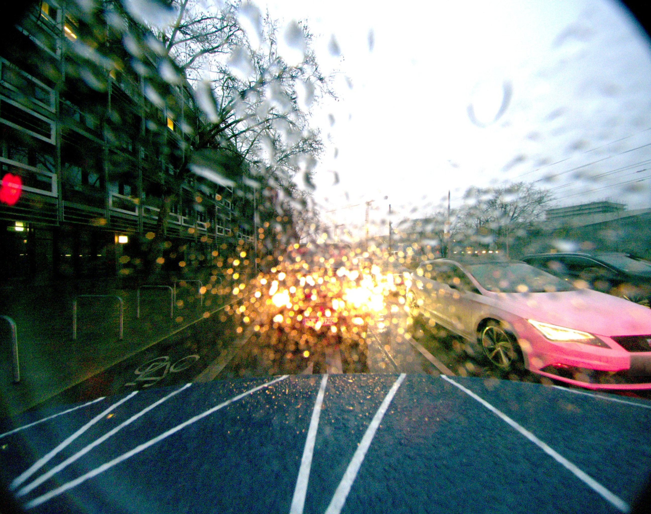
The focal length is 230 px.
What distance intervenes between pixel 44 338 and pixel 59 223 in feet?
32.9

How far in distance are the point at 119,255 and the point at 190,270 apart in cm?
857

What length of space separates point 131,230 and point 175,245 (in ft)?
21.9

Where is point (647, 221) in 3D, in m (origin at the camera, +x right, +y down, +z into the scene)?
(40.68, -4.87, 28.97)

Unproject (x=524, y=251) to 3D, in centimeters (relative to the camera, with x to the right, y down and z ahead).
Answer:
(4143, -170, 4793)

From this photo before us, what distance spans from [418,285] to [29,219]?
15.8m

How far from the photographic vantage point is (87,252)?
64.0 ft

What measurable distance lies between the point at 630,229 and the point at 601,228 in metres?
3.39

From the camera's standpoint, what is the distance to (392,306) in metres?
9.51

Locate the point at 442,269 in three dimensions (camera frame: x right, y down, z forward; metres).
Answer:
(2.40, 0.21, 4.72)

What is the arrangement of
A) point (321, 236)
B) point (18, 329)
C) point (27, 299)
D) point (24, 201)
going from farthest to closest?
point (321, 236) → point (24, 201) → point (27, 299) → point (18, 329)

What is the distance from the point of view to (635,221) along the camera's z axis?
30.2m

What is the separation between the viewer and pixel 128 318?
6.42 metres

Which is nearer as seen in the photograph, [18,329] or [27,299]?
[18,329]

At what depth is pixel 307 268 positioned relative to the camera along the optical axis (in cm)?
564

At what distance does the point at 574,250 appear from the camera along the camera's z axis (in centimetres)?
3789

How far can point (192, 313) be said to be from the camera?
7038 millimetres

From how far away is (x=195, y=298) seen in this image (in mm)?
9559

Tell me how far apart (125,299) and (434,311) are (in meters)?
11.1

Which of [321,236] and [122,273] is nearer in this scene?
[122,273]

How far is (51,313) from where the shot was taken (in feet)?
22.3

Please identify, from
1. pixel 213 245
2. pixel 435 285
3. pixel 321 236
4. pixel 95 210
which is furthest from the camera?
pixel 321 236

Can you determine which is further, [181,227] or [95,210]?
[181,227]
